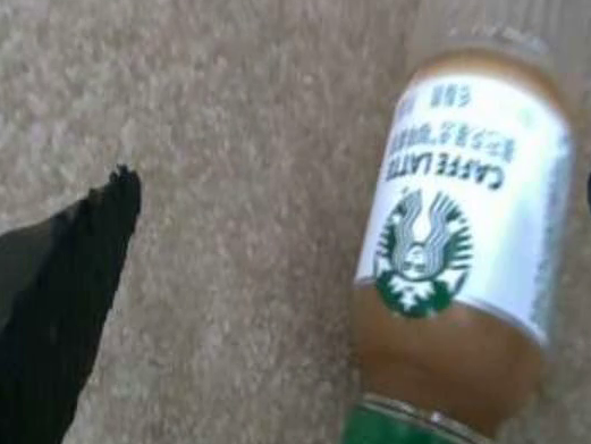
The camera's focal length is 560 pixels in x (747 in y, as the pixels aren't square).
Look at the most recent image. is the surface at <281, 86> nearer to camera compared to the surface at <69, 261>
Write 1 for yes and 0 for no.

0

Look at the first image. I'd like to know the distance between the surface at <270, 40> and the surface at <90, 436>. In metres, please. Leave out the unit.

0.12

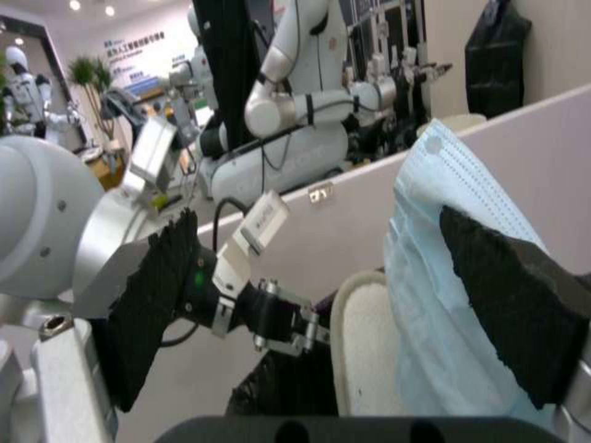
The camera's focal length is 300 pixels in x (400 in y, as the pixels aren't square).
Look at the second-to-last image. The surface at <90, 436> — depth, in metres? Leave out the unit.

0.18

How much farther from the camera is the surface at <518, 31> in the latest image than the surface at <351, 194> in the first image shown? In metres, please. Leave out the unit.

0.84

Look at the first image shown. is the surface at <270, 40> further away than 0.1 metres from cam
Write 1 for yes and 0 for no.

1

